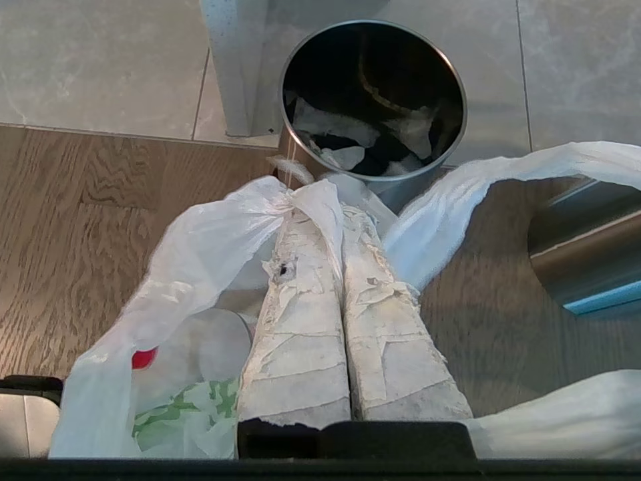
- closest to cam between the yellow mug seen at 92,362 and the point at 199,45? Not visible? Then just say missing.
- missing
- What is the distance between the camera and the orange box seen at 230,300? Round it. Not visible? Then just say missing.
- missing
